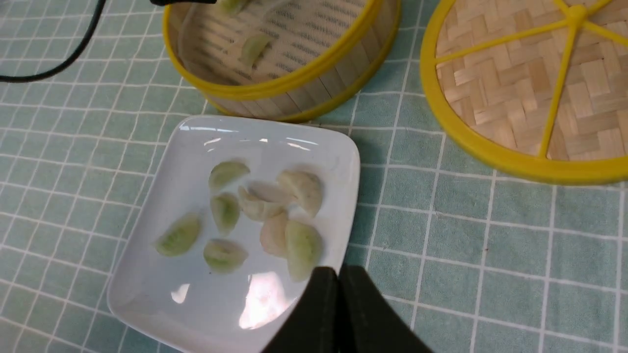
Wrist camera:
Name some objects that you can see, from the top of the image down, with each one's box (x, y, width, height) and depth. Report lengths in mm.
bamboo steamer basket: [163, 0, 238, 123]; 466 mm
woven bamboo steamer lid: [420, 0, 208, 184]; 372 mm
white square plate: [107, 116, 253, 237]; 457 mm
beige dumpling: [277, 170, 45, 48]; 434 mm
beige dumpling: [238, 186, 46, 36]; 448 mm
beige dumpling: [260, 212, 28, 46]; 430 mm

